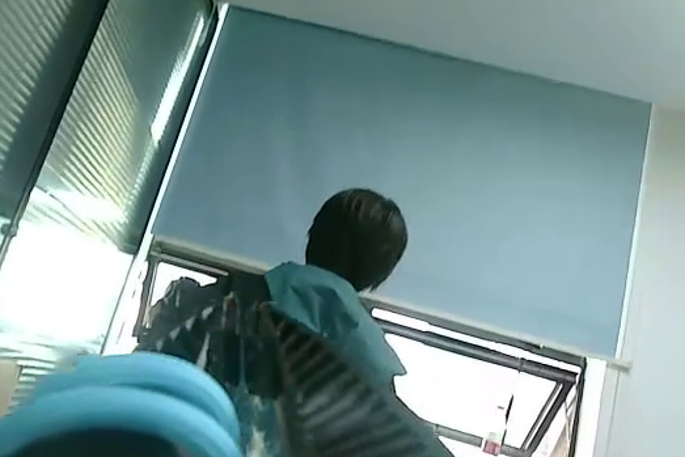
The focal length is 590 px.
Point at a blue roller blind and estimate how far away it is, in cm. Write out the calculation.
Pixel: (409, 174)
Edges: (189, 128), (633, 231)
Span in the image = √((633 − 189)² + (231 − 128)²) = 456 px
Actual span ≈ 165.2 cm
Depth = focal length × actual span ÷ span in the image = 590 × 165.2 ÷ 456 = 213.7 cm
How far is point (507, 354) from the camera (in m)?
2.20
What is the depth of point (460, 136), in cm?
214.8
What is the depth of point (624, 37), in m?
1.84
